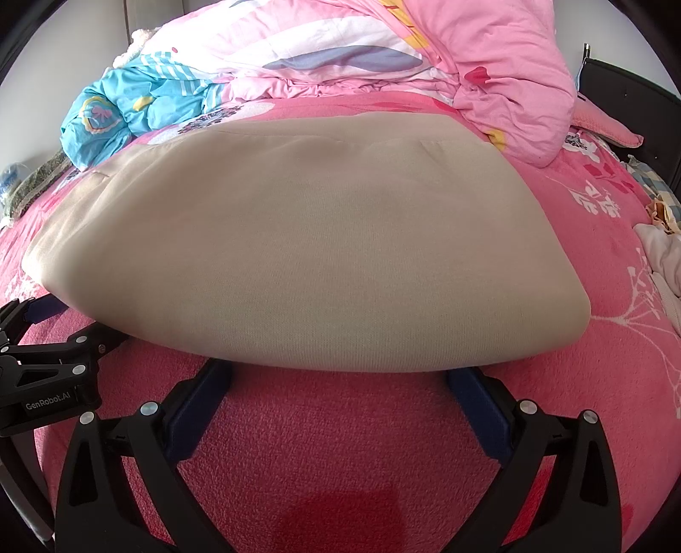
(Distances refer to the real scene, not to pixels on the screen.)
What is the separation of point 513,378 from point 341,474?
95 millimetres

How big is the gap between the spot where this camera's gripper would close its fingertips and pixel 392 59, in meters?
0.438

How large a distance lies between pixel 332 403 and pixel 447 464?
0.060m

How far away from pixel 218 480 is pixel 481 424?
113 mm

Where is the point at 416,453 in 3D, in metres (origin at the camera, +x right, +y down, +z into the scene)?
(0.032, 0.074, 0.093)

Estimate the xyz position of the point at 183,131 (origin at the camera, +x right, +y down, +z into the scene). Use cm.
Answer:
(-27.8, -26.5, 34.3)

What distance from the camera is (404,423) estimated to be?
0.101 metres

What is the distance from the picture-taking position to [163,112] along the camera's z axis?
36.8 centimetres

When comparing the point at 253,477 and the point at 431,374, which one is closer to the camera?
the point at 253,477

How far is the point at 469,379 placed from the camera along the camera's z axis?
93 mm

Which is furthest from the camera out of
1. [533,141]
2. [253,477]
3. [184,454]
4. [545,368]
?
[533,141]

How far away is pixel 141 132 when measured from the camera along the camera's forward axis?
1.264ft

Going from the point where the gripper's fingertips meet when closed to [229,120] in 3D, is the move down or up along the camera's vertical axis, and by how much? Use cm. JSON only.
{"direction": "up", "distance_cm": 29.9}

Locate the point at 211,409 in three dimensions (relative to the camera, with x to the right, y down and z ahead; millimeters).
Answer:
(-54, 53, 90)

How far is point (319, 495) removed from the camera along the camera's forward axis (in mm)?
82

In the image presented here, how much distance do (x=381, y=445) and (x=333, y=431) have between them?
0.070 ft

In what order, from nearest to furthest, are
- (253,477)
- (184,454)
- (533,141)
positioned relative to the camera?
(184,454) → (253,477) → (533,141)

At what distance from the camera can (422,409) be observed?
10.5cm

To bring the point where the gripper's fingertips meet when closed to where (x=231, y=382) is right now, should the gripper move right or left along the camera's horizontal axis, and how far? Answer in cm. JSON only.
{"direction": "left", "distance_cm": 5.4}

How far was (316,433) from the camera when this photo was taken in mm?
99

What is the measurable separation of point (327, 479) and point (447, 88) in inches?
21.24

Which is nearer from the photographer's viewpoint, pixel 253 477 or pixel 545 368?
pixel 253 477

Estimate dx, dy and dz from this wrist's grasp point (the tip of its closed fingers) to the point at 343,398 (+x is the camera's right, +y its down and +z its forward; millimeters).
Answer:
(-1, 15, -21)

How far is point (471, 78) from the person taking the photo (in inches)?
10.17

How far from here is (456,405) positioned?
105 millimetres
